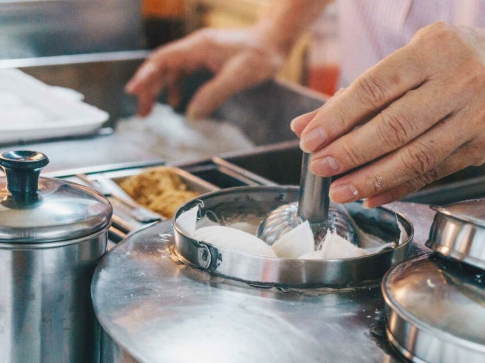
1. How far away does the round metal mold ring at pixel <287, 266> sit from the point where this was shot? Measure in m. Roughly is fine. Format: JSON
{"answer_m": 0.62}
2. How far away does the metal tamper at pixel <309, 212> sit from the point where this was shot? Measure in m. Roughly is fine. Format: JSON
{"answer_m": 0.68}
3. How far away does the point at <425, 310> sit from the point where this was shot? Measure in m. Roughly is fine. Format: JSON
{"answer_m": 0.55}
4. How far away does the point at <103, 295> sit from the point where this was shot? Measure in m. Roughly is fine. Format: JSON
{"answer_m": 0.60}
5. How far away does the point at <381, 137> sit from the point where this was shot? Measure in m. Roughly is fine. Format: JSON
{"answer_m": 0.65}
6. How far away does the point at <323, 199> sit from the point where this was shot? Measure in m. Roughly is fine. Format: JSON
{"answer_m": 0.67}
